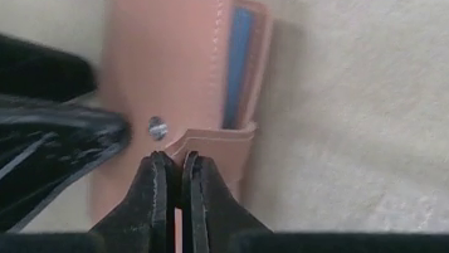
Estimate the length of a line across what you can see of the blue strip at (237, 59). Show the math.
Physical size ≈ 4.2 cm
Endpoints: (228, 128), (244, 8)
Size in the image = sqrt((244 - 228)^2 + (128 - 8)^2) = 121 px
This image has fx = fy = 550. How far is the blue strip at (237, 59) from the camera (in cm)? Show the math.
Distance = focal length * physical size / size in the image = 550 * 4.2 / 121 = 19.1 cm
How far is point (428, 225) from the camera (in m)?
0.19
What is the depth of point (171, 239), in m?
0.09
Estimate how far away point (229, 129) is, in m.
0.19
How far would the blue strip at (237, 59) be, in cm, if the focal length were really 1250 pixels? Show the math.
Distance = focal length * physical size / size in the image = 1250 * 4.2 / 121 = 43.4 cm
